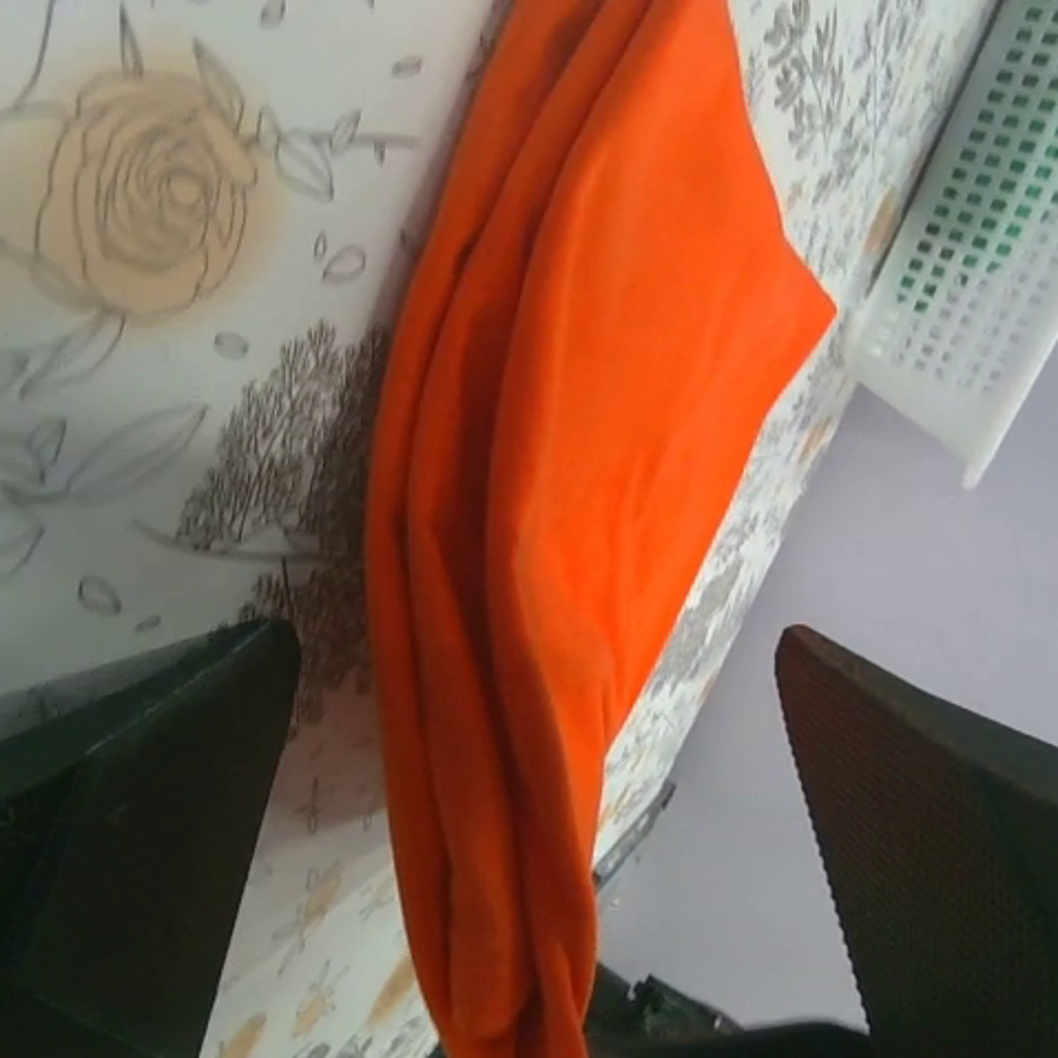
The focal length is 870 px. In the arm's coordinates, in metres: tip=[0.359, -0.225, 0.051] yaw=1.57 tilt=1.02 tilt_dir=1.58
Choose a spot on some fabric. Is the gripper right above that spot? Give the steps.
Fabric: at (609, 319)
Spot straight below the gripper: (527, 644)
Error right in the picture: about 0.054 m
Error up in the picture: about 0.027 m
Picture right, in the arm's axes = (cos(yaw), sin(yaw)) = (cos(1.57), sin(1.57)) = (0.001, 1.000)
Picture up, in the arm's axes = (-sin(yaw), cos(yaw)) = (-1.000, 0.001)
Move = error right * picture right + error up * picture up = 0.054 * (0.001, 1.000) + 0.027 * (-1.000, 0.001) = (-0.027, 0.054) m
Goal = tip + move = (0.359, -0.225) + (-0.027, 0.054) = (0.332, -0.171) m
Distance to move = sqrt((-0.027)^2 + 0.054^2) = 0.060 m
Lined up (within 0.02 m)? 0.060 >= 0.02, so no
